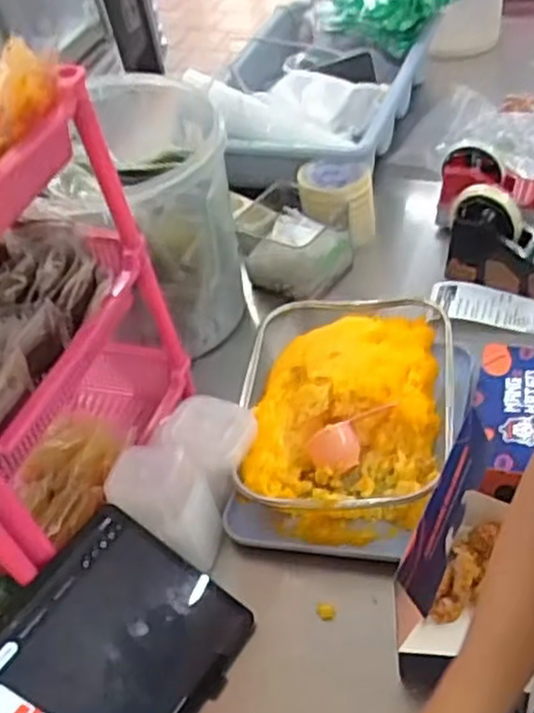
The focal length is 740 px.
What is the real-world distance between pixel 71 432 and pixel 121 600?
0.602 ft

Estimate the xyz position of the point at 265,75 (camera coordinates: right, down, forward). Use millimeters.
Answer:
(10, -423, 1335)

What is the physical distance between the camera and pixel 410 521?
0.683 meters

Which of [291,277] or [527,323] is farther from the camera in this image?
[291,277]

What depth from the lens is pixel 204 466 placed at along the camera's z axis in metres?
0.706

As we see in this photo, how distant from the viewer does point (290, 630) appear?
0.637 meters

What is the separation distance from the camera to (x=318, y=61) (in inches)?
54.22

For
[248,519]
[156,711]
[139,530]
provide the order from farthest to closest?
[248,519], [139,530], [156,711]

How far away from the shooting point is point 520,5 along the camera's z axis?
156.3 centimetres

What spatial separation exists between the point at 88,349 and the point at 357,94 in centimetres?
63.7

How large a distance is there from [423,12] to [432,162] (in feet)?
0.888

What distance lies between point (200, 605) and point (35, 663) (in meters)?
0.139

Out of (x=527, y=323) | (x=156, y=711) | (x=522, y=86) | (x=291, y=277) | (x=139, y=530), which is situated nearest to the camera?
(x=156, y=711)

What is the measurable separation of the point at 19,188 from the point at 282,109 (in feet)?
1.826

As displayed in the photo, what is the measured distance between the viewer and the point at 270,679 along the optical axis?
606mm

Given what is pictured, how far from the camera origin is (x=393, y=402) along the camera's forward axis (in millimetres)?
747

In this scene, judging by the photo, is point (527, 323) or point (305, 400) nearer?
point (305, 400)

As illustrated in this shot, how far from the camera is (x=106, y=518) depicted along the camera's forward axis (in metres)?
0.643

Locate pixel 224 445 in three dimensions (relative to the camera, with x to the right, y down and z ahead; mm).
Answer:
(-40, 89, 726)

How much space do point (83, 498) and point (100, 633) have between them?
123mm

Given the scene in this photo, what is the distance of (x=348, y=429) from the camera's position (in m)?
0.748

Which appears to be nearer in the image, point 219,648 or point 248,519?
point 219,648

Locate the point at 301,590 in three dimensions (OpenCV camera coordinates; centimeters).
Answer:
(2.9, 21.8, 66.5)
